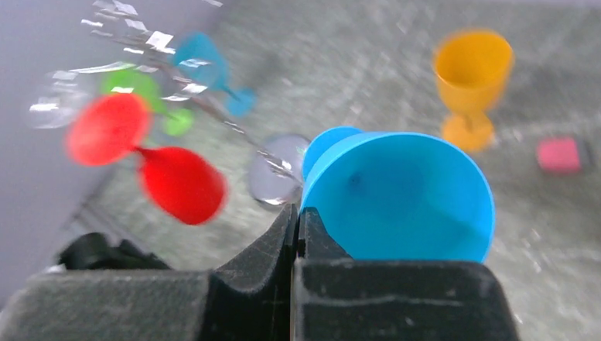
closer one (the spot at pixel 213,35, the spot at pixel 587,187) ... spot at pixel 587,187
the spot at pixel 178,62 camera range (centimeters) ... 62
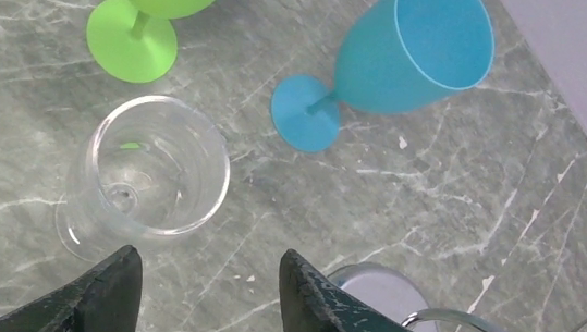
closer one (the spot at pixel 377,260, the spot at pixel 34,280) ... spot at pixel 34,280
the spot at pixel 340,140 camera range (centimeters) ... 46
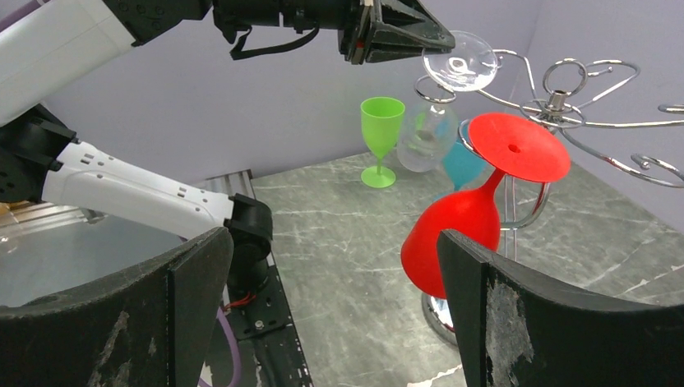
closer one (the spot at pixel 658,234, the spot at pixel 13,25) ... spot at pixel 13,25
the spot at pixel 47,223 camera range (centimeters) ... 67
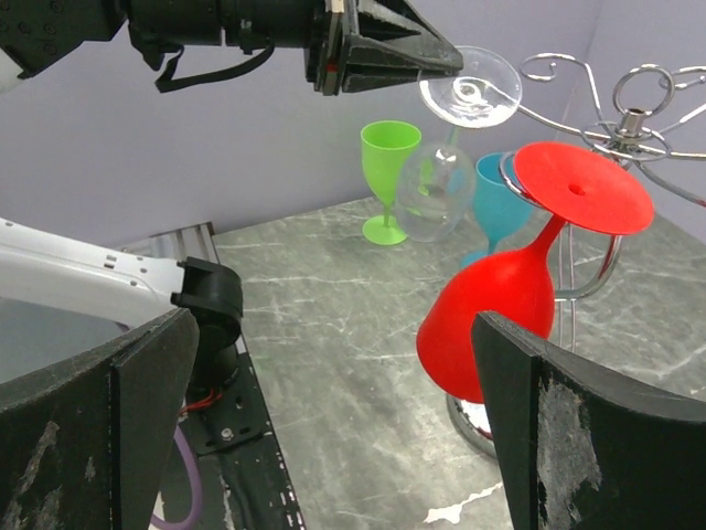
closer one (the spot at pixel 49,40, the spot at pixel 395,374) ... spot at pixel 49,40
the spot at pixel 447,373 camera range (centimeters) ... 34
